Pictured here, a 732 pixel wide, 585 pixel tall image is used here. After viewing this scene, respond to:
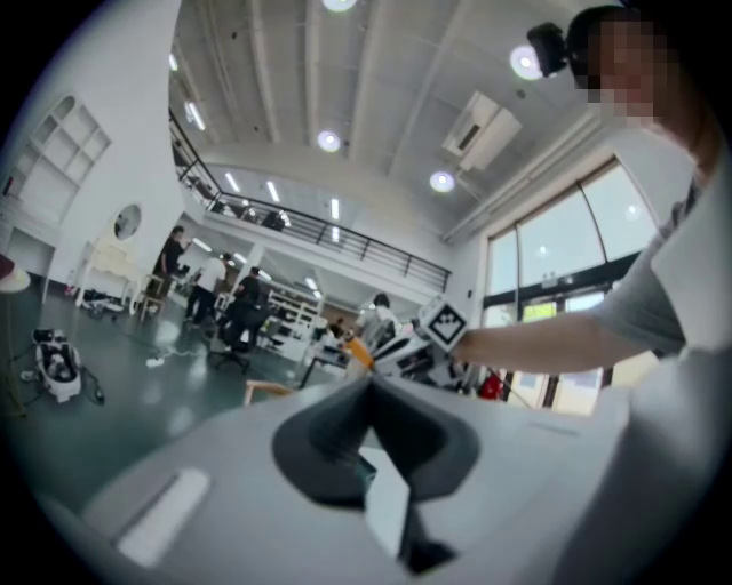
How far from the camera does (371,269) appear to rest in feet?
13.360

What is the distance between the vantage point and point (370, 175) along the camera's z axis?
190.39 inches

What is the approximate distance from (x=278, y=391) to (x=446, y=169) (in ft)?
18.390

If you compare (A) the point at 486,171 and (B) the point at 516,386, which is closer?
(B) the point at 516,386

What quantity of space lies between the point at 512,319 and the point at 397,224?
3.790 metres

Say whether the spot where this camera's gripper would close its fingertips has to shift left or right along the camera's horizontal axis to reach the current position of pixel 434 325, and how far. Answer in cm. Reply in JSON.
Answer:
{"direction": "right", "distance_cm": 10.0}

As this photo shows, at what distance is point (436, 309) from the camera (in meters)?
0.268

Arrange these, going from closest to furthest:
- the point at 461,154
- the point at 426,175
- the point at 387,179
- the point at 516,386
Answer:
1. the point at 516,386
2. the point at 461,154
3. the point at 426,175
4. the point at 387,179

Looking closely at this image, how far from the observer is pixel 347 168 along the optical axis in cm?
475.0

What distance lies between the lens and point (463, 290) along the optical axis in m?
3.924

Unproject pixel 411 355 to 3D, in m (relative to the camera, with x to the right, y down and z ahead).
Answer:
(0.077, 0.110, 0.281)

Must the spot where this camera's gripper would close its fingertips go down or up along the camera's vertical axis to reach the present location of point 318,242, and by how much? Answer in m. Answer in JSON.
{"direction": "up", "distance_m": 1.358}

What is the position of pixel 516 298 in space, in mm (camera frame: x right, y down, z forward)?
(2729, 119, 2554)

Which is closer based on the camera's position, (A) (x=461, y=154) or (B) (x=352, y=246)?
(A) (x=461, y=154)

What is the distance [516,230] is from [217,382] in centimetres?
571.0

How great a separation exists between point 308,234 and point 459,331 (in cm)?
475.1

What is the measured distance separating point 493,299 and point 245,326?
4.475 metres

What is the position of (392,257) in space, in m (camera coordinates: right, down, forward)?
(0.716, -0.948, 4.601)

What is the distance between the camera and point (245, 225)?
373.0 cm

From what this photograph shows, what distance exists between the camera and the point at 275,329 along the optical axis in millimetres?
3193

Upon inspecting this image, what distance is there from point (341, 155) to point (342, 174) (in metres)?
0.840

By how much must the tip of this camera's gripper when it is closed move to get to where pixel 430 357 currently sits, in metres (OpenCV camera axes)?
(0.103, 0.060, 0.168)

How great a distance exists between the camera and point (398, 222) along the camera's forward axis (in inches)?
189.96

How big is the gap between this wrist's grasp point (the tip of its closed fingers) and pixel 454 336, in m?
0.202

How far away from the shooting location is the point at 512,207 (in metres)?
2.777

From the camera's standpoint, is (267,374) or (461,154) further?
(461,154)

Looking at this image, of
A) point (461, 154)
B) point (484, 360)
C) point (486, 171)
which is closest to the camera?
point (484, 360)
